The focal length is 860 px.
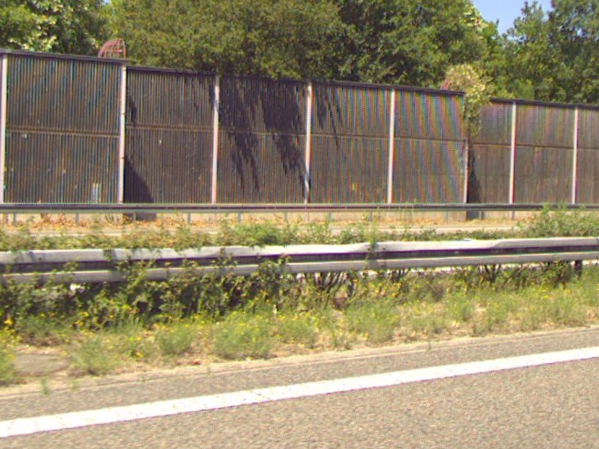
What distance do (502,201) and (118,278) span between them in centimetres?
3157

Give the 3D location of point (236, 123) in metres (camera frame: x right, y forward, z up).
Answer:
(-2.44, 32.68, 3.72)

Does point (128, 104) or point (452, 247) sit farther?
point (128, 104)

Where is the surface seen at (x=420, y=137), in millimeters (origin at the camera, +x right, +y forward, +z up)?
(5047, 37146, 3585)

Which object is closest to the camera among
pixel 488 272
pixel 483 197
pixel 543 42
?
pixel 488 272

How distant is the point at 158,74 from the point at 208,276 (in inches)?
926

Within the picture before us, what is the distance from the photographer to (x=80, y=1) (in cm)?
4508

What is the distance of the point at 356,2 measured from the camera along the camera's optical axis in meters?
38.2

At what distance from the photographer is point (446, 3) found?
221 ft

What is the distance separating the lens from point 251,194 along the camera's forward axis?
1305 inches

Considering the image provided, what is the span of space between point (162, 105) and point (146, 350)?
24722 millimetres

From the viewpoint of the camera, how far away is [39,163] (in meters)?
27.6

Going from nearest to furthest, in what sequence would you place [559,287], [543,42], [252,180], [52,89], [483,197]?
[559,287]
[52,89]
[252,180]
[483,197]
[543,42]

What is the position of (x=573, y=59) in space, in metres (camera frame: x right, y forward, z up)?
(22.97, 75.03, 13.51)

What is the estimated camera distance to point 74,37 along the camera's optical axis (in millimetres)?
47093

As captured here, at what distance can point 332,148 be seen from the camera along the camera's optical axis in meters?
35.0

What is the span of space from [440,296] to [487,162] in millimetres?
32653

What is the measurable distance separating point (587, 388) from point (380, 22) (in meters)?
35.7

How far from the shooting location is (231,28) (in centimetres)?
3040

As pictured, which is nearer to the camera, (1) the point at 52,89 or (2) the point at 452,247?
(2) the point at 452,247

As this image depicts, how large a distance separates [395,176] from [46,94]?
50.5 ft

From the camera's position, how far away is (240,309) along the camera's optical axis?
843 centimetres

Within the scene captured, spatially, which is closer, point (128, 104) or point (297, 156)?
point (128, 104)
